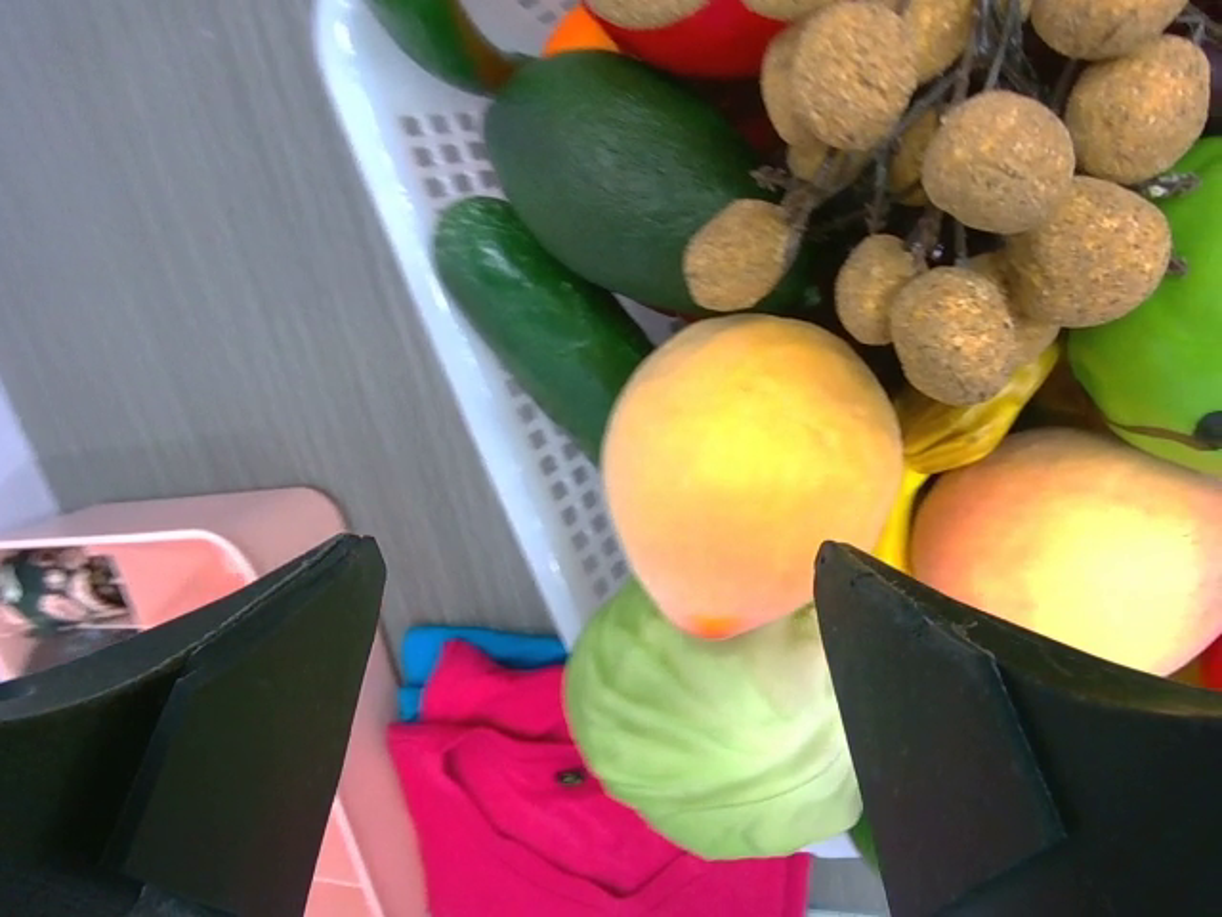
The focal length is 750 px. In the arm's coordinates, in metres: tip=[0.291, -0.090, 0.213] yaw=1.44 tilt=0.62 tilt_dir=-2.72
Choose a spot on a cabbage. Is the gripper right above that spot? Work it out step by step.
Cabbage: pixel (715, 736)
Where the gripper would land: (644, 494)
Error right in the image ≈ 0.018 m
Error up in the image ≈ -0.071 m
Image right, in the arm's axes = (cos(yaw), sin(yaw)) = (cos(1.44), sin(1.44)) = (0.130, 0.991)
Image up, in the arm's axes = (-sin(yaw), cos(yaw)) = (-0.991, 0.130)
Move = error right × image right + error up × image up = 0.018 × (0.130, 0.991) + (-0.071) × (-0.991, 0.130) = (0.073, 0.009) m
Target = tip + move = (0.291, -0.090) + (0.073, 0.009) = (0.364, -0.081) m
Length of the move = √(0.073² + 0.009²) = 0.074 m
Lined up (within 0.02 m)? 0.074 ≥ 0.02, so no
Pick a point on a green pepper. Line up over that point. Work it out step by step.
Green pepper: pixel (434, 33)
Where the gripper would land: (644, 494)
Error right in the image ≈ -0.088 m
Error up in the image ≈ 0.110 m
Image right, in the arm's axes = (cos(yaw), sin(yaw)) = (cos(1.44), sin(1.44)) = (0.130, 0.991)
Image up, in the arm's axes = (-sin(yaw), cos(yaw)) = (-0.991, 0.130)
Move = error right × image right + error up × image up = -0.088 × (0.130, 0.991) + 0.110 × (-0.991, 0.130) = (-0.120, -0.073) m
Target = tip + move = (0.291, -0.090) + (-0.120, -0.073) = (0.171, -0.163) m
Length of the move = √((-0.120)² + (-0.073)²) = 0.140 m
Lined up to begin with (within 0.02 m)? 0.140 ≥ 0.02, so no
